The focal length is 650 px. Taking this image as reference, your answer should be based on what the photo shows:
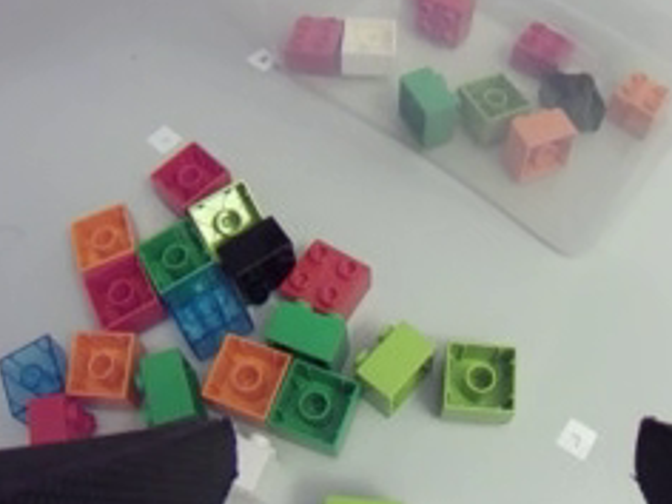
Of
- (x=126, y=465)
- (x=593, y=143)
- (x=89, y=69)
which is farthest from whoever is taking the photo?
(x=89, y=69)

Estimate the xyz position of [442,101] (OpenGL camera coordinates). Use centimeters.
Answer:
(5.0, 7.2, -30.0)

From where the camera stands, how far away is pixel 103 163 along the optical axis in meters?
0.371

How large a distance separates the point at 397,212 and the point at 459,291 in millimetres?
56

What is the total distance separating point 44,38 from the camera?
43.9cm

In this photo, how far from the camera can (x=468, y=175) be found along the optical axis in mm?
336

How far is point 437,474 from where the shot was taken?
27.3 cm

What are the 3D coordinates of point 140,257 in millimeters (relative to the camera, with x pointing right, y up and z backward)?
(-96, -2, -309)

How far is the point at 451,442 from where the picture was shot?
279mm

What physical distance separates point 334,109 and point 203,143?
0.080m

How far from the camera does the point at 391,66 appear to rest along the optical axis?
308 millimetres

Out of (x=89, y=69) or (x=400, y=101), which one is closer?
(x=400, y=101)

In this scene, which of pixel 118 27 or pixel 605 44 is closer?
pixel 605 44

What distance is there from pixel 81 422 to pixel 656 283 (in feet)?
0.967

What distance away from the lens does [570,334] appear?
0.990 feet

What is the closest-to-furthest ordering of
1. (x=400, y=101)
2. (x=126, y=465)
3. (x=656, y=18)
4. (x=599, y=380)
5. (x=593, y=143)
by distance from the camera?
(x=126, y=465) → (x=656, y=18) → (x=593, y=143) → (x=599, y=380) → (x=400, y=101)

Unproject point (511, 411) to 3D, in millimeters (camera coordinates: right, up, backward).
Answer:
(73, -68, -261)

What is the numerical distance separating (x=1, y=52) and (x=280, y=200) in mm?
277

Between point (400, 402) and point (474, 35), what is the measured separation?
0.160 metres

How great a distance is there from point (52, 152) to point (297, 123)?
0.516ft

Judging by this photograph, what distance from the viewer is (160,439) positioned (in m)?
0.092

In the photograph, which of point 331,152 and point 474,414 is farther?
point 331,152

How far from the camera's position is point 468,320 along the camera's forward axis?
309 millimetres
